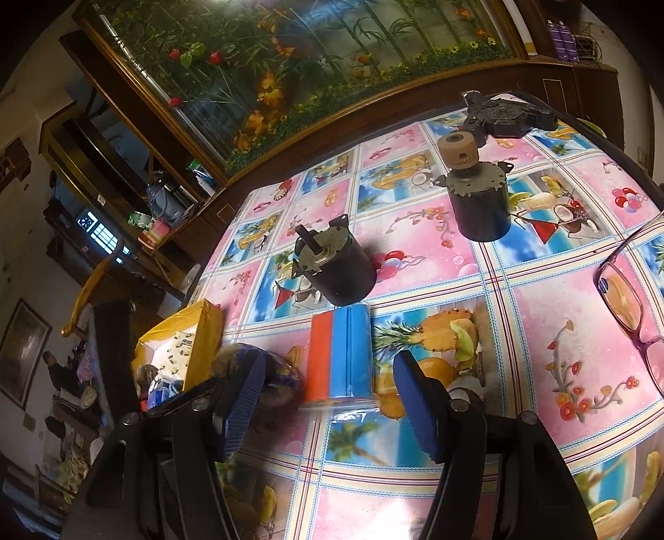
### does point column 277, row 488 exceed 70 mm in distance from the camera
Reply YES or NO.
YES.

### At what distance from the camera does the patterned tablecloth @ column 539, row 332 appear (millimeters)?
133 mm.

### Which is nearest the camera out of point column 160, row 254 and point column 477, row 194?
Point column 477, row 194.

### I want to know how far point column 144, row 357 is from the camera. Use millimeters.
403 mm.

### Given 500 mm, is point column 378, row 171 nearer the camera than that? Reply YES or NO.
YES.

